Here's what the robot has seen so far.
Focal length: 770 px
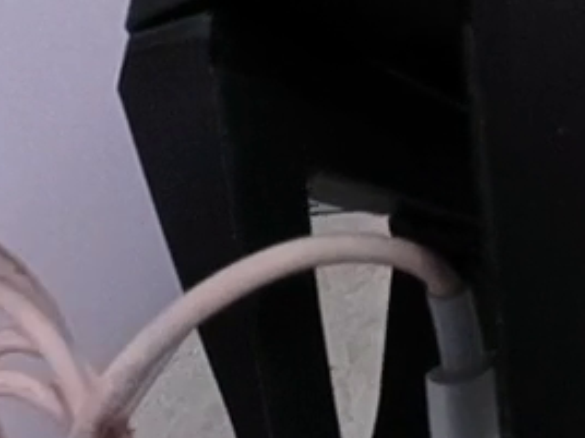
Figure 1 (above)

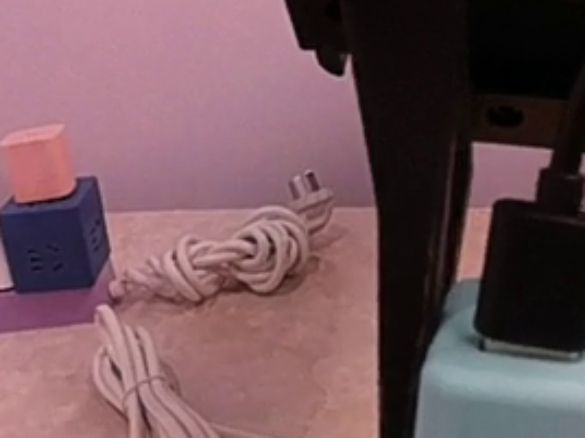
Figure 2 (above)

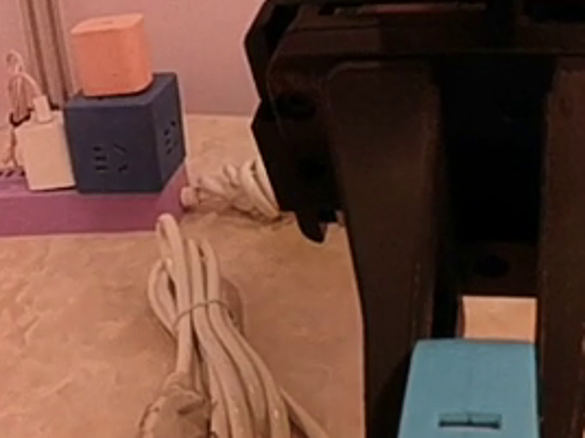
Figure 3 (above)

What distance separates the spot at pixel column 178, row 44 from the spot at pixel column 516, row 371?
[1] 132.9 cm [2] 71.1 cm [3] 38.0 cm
[2] 71.1 cm
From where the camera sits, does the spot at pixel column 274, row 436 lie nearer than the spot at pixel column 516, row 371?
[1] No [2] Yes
[1] No
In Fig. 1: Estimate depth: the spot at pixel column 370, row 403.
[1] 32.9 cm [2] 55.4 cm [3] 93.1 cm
[2] 55.4 cm
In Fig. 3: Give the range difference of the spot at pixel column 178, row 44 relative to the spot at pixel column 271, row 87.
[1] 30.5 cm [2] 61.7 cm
[2] 61.7 cm
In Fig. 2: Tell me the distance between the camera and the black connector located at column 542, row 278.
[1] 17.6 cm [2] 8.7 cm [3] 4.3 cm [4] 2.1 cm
[2] 8.7 cm
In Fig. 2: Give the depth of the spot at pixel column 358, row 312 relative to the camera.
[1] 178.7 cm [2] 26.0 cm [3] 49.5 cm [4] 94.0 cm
[3] 49.5 cm
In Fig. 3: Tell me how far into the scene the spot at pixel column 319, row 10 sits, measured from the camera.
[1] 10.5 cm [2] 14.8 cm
[2] 14.8 cm
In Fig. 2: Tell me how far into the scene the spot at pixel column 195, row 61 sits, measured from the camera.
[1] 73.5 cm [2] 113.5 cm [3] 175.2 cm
[1] 73.5 cm
